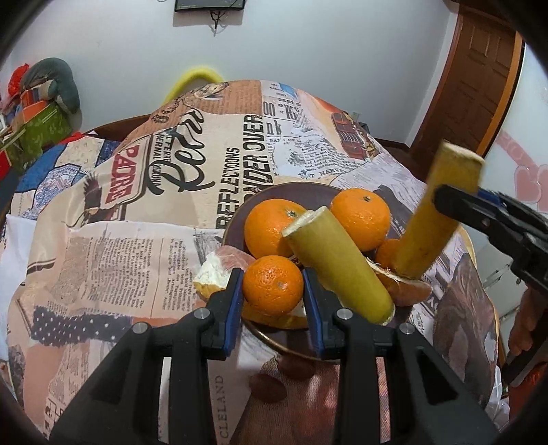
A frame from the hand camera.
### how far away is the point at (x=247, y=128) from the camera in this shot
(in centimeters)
39.7

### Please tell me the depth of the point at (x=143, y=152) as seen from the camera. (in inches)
10.6

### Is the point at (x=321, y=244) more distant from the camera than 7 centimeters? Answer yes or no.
yes

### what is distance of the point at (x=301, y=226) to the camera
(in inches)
4.8

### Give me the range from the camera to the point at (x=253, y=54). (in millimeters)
1019

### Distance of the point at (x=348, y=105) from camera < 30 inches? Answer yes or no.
no

